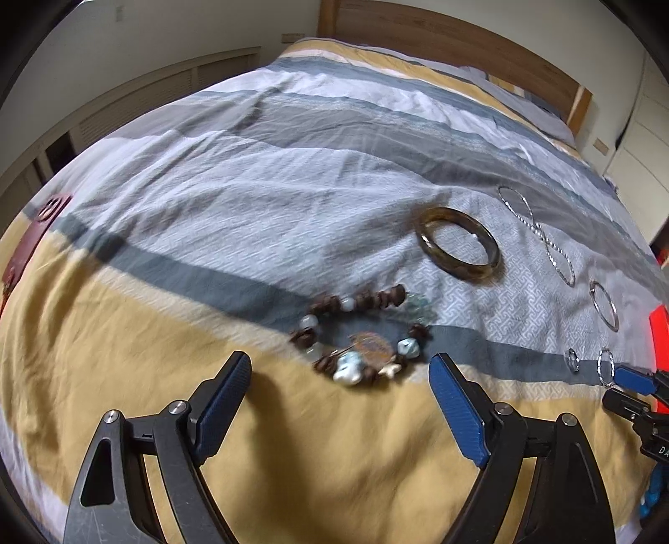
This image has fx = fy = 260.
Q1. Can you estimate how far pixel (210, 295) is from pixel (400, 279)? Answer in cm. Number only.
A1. 11.4

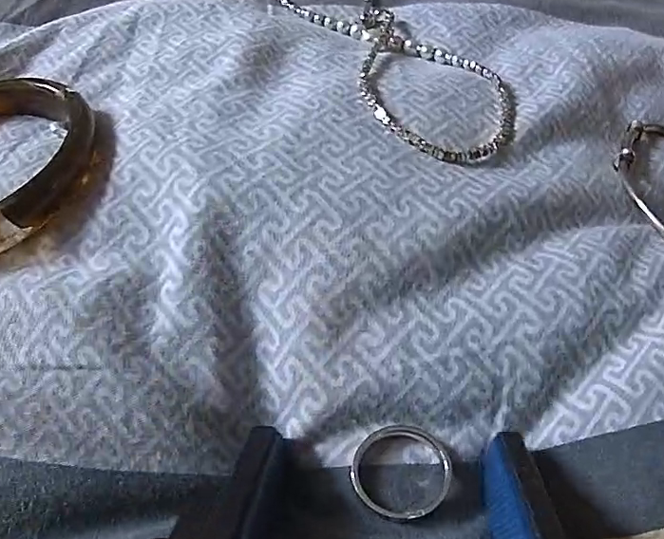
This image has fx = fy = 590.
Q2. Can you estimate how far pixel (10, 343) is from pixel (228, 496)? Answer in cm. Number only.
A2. 6.2

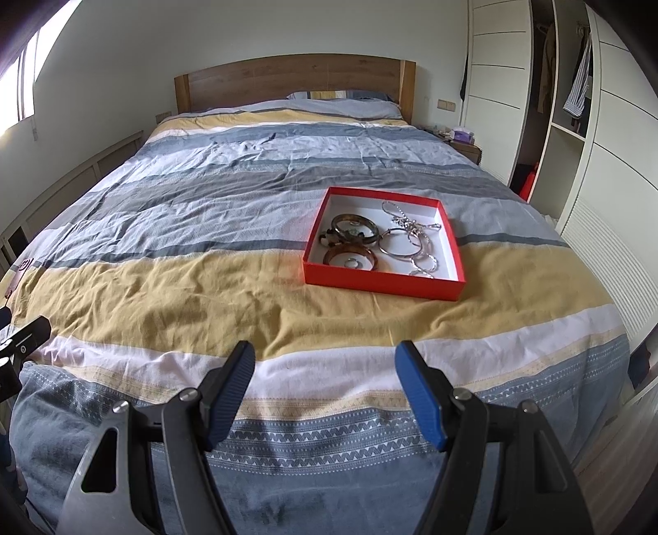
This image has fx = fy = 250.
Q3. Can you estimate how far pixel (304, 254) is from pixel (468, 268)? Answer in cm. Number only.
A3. 24.0

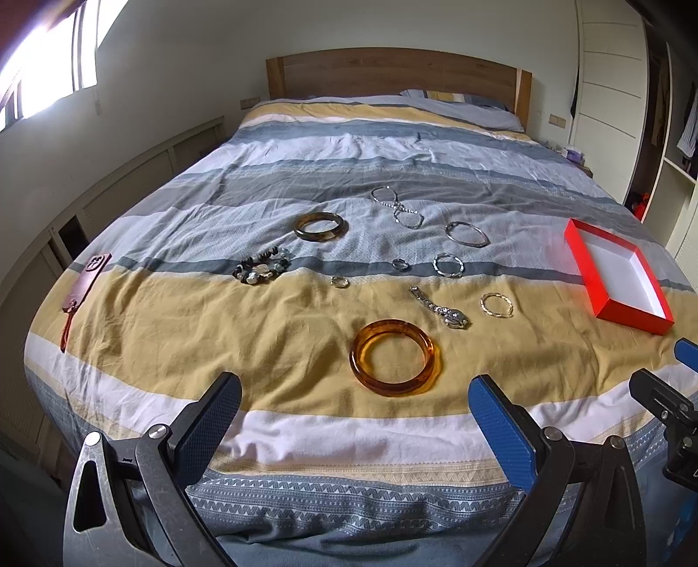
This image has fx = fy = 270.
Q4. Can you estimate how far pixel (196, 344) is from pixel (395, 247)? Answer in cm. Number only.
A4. 27.7

